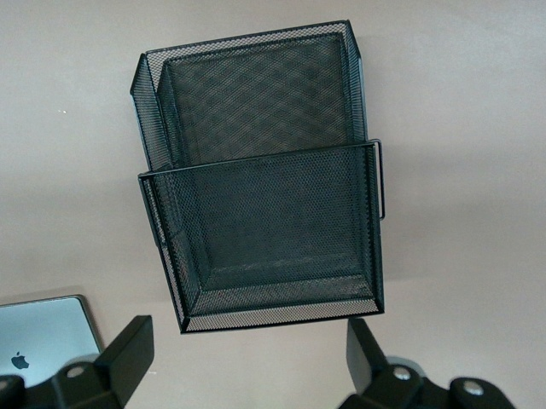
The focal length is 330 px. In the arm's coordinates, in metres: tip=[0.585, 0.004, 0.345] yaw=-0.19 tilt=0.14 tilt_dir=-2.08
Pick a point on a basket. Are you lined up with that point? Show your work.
Basket: pixel (262, 200)
Where the gripper would land: (275, 188)
Offset right in the picture ≈ -0.021 m
Offset up in the picture ≈ -0.018 m
Picture right, in the arm's axes = (cos(yaw), sin(yaw)) = (cos(-0.19), sin(-0.19)) = (0.982, -0.189)
Picture up, in the arm's axes = (-sin(yaw), cos(yaw)) = (0.189, 0.982)
Move = offset right × picture right + offset up × picture up = -0.021 × (0.982, -0.189) + (-0.018) × (0.189, 0.982) = (-0.024, -0.014) m
New position = tip + move = (0.585, 0.004) + (-0.024, -0.014) = (0.561, -0.010) m
Distance to move = √((-0.024)² + (-0.014)²) = 0.028 m
Lined up (within 0.02 m)? 0.028 ≥ 0.02, so no
